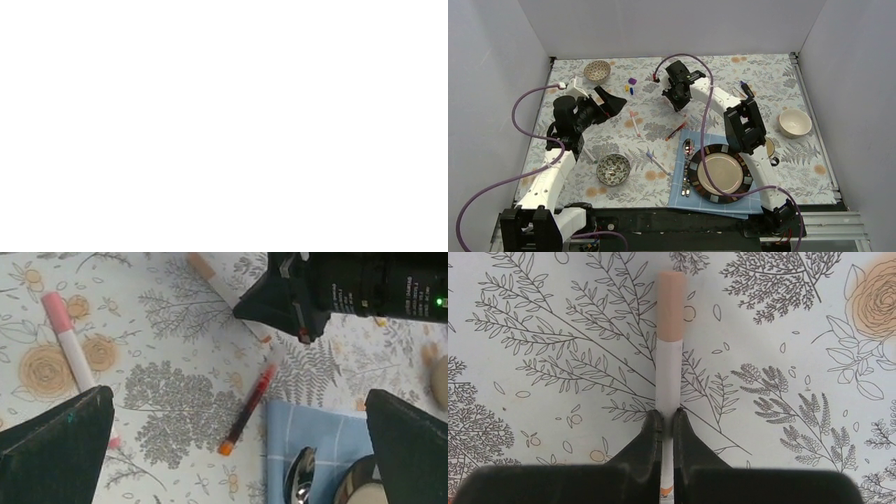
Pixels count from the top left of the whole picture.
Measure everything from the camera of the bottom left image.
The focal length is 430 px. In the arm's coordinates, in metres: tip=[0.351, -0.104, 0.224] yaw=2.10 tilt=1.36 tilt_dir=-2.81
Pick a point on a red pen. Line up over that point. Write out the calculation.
Red pen: at (248, 406)
Where the gripper would land: (35, 457)
Gap right in the image ≈ 0.185 m
Gap up in the image ≈ 0.068 m
Image right, in the arm's axes = (cos(yaw), sin(yaw)) = (cos(2.10), sin(2.10)) = (-0.505, 0.863)
Image up, in the arm's axes = (-sin(yaw), cos(yaw)) = (-0.863, -0.505)
Move = gap right × image right + gap up × image up = 0.185 × (-0.505, 0.863) + 0.068 × (-0.863, -0.505) = (-0.152, 0.125) m
Target = tip + move = (0.351, -0.104) + (-0.152, 0.125) = (0.199, 0.021) m
Length of the move = √((-0.152)² + 0.125²) = 0.197 m
Lined up to begin with (within 0.02 m)? 0.197 ≥ 0.02, so no
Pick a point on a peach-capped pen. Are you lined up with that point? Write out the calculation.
Peach-capped pen: at (211, 279)
Where the gripper would land: (35, 457)
Gap right in the image ≈ 0.132 m
Gap up in the image ≈ 0.189 m
Image right, in the arm's axes = (cos(yaw), sin(yaw)) = (cos(2.10), sin(2.10)) = (-0.505, 0.863)
Image up, in the arm's axes = (-sin(yaw), cos(yaw)) = (-0.863, -0.505)
Move = gap right × image right + gap up × image up = 0.132 × (-0.505, 0.863) + 0.189 × (-0.863, -0.505) = (-0.230, 0.018) m
Target = tip + move = (0.351, -0.104) + (-0.230, 0.018) = (0.121, -0.086) m
Length of the move = √((-0.230)² + 0.018²) = 0.231 m
Lined up (within 0.02 m)? 0.231 ≥ 0.02, so no
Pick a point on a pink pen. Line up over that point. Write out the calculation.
Pink pen: at (69, 332)
Where the gripper would land: (35, 457)
Gap right in the image ≈ 0.003 m
Gap up in the image ≈ 0.090 m
Image right, in the arm's axes = (cos(yaw), sin(yaw)) = (cos(2.10), sin(2.10)) = (-0.505, 0.863)
Image up, in the arm's axes = (-sin(yaw), cos(yaw)) = (-0.863, -0.505)
Move = gap right × image right + gap up × image up = 0.003 × (-0.505, 0.863) + 0.090 × (-0.863, -0.505) = (-0.079, -0.043) m
Target = tip + move = (0.351, -0.104) + (-0.079, -0.043) = (0.272, -0.147) m
Length of the move = √((-0.079)² + (-0.043)²) = 0.090 m
Lined up to begin with (within 0.02 m)? 0.090 ≥ 0.02, so no
